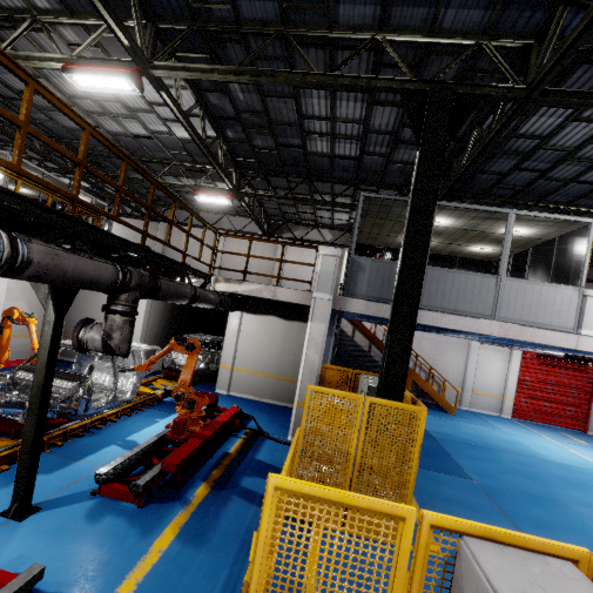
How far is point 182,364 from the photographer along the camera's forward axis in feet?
50.7

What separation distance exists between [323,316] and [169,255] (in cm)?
1634

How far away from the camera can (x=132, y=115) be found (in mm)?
12564

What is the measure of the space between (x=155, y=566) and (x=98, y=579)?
66 cm

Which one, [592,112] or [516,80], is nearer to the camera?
[516,80]

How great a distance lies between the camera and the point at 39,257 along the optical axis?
391 centimetres

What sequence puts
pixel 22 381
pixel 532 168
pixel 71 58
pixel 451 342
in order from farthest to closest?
pixel 451 342 > pixel 532 168 > pixel 71 58 > pixel 22 381

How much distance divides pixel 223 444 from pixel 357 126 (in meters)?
9.58

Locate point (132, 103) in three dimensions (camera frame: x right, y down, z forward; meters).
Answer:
(-5.26, -6.07, 11.94)

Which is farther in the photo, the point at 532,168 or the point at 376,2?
the point at 532,168

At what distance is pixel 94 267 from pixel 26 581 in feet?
11.4

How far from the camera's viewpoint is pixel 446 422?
55.2 feet

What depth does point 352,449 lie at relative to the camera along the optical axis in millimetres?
6272

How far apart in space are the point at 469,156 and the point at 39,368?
11.1 meters

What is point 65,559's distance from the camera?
4.20 m

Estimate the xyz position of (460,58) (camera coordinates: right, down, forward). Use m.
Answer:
(3.05, -4.45, 7.51)

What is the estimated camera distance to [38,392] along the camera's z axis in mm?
4893

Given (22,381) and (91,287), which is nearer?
(91,287)

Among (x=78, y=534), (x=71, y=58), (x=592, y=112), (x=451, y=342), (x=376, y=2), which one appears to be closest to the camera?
(x=78, y=534)

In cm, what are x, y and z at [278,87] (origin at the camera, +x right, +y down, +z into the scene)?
(-50, -539, 1003)

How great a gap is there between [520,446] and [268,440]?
35.0 ft

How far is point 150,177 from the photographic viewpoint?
23.1 ft

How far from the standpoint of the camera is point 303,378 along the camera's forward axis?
33.7 feet
